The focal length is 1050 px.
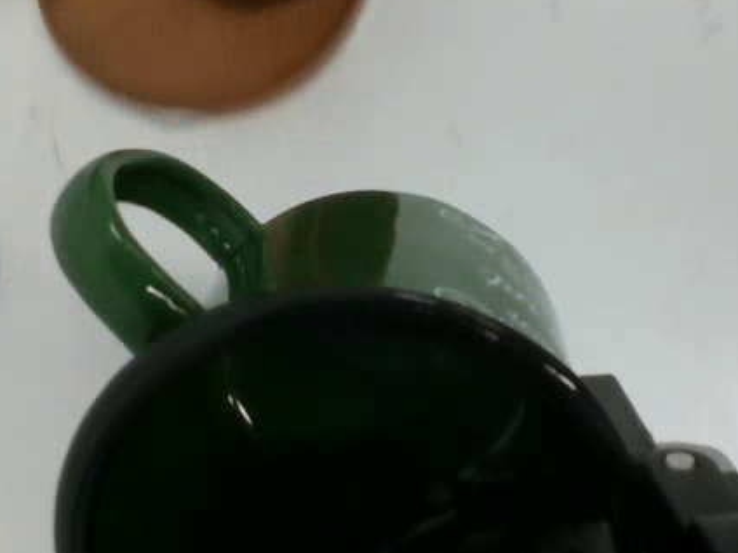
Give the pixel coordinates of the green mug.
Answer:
(348,419)

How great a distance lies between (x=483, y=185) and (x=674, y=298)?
0.09 meters

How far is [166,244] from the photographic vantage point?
0.46 metres

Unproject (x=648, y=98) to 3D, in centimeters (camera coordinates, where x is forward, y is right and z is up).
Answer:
(43.3, 11.5, 7.3)

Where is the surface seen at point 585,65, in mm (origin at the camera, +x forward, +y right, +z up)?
(439, 90, 88)

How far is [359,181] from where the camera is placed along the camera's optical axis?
0.45 metres

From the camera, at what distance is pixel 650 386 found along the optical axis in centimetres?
41.6

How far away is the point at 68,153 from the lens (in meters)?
0.47

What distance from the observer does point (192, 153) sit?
0.46 meters

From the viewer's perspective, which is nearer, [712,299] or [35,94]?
[712,299]

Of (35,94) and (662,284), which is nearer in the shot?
(662,284)

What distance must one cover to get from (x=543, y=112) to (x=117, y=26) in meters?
0.18

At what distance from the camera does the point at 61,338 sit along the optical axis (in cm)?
45.4

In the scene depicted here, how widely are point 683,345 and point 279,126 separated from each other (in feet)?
0.63

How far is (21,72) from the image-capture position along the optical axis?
476mm

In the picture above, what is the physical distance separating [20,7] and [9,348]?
15.2 centimetres

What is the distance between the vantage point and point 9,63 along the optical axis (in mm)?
478

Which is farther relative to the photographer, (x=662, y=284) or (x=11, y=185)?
(x=11, y=185)
